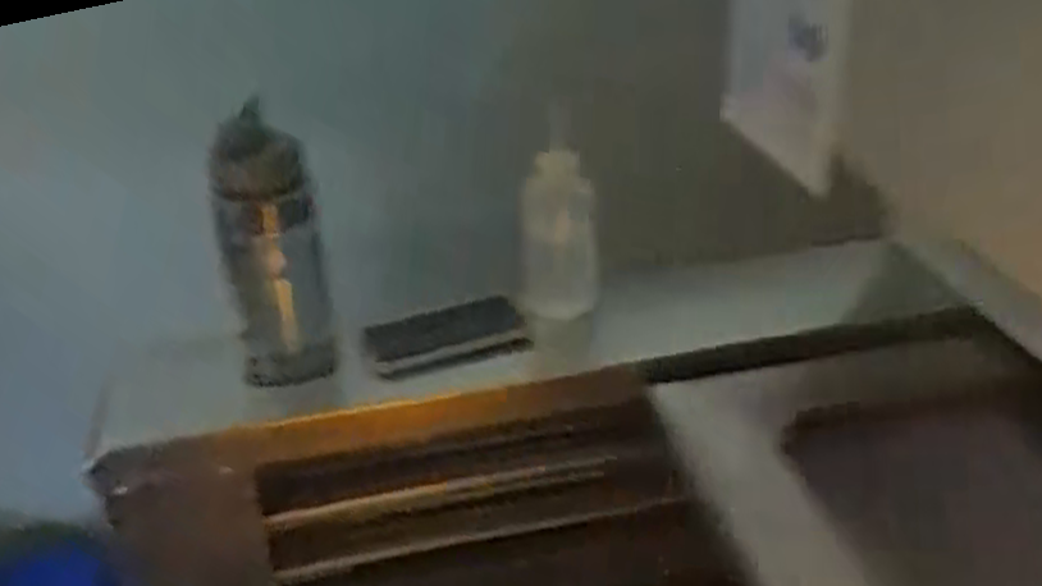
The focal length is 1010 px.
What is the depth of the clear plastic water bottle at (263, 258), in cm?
91.7
